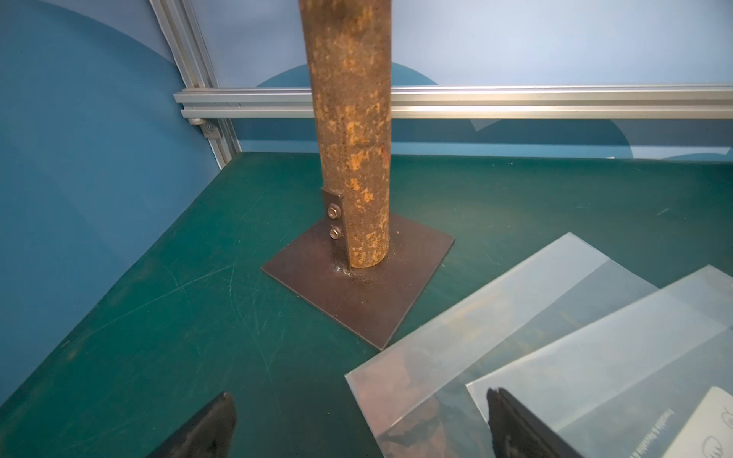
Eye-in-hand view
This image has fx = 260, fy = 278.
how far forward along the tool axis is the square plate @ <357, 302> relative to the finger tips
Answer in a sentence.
Measured along the approach axis, the fingertips are short of the square plate @ <357, 302> by 110 millimetres.

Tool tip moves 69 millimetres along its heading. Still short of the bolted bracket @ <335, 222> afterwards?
Yes.

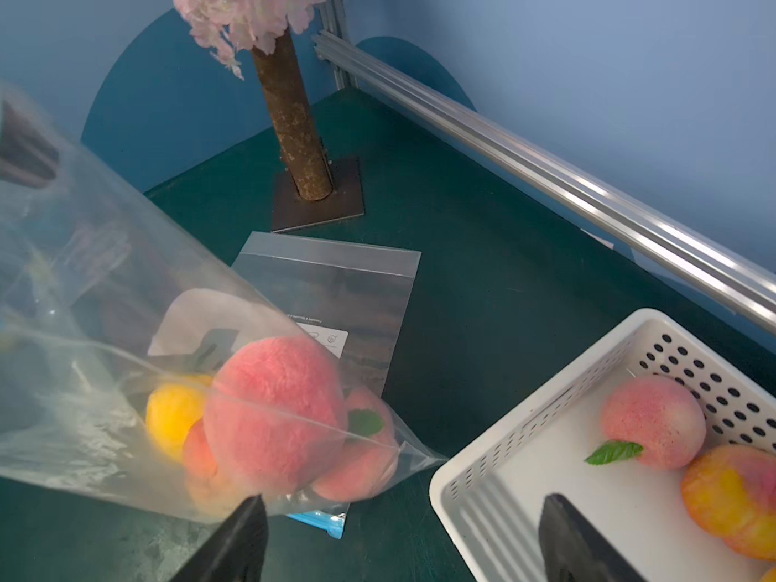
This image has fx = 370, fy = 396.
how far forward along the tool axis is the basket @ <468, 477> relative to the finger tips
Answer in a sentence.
Measured along the approach axis, the fingertips are short of the basket @ <468, 477> by 153 millimetres.

